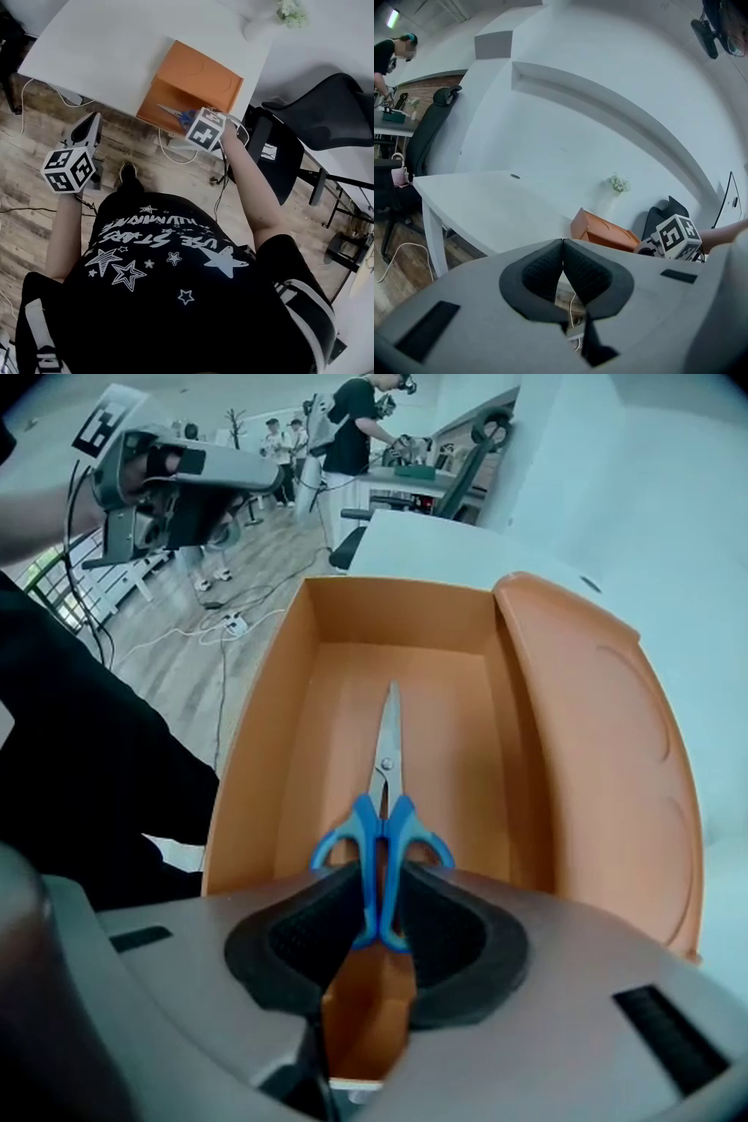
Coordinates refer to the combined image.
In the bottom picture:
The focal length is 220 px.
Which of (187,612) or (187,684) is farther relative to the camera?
(187,612)

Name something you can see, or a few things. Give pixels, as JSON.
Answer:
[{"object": "box", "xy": [254, 768]}]

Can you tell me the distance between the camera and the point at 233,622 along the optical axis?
50.56 inches

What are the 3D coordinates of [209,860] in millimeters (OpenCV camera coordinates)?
(-71, 48, 78)

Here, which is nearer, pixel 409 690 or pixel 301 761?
pixel 301 761

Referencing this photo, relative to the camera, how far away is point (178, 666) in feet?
3.856

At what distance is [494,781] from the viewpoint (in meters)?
0.146

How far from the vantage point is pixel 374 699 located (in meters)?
0.171

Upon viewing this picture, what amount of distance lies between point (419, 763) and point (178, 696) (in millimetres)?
1561

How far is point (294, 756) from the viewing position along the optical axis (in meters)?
0.155

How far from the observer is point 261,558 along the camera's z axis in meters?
1.776

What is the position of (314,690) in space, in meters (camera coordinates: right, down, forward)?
(-0.048, -0.047, 0.175)

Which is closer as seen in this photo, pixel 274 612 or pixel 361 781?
pixel 361 781

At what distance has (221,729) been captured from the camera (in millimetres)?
1019

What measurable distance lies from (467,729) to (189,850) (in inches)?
47.44

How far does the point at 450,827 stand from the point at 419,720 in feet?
0.262

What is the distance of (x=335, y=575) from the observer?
1615 mm
